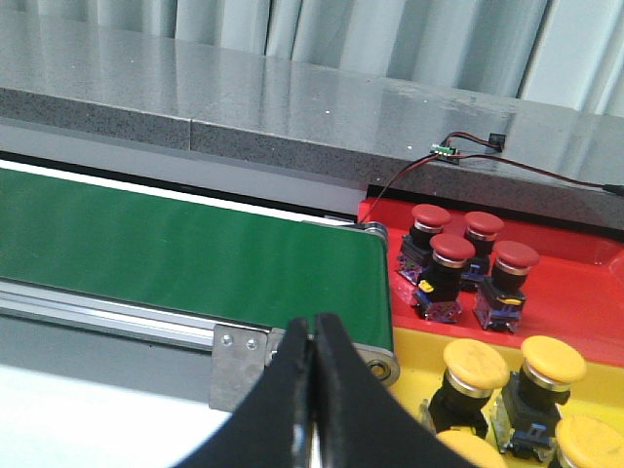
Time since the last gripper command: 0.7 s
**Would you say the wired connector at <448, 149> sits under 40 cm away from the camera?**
no

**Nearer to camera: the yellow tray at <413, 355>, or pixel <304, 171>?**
the yellow tray at <413, 355>

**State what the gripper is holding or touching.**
The gripper does not appear to be holding or touching anything.

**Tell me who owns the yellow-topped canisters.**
The photo can't show who owns the yellow-topped canisters.

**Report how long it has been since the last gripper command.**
0.7 s

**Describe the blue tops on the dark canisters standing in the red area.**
The tops of those canisters are red, not blue.

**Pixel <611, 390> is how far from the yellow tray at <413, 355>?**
15.2 cm

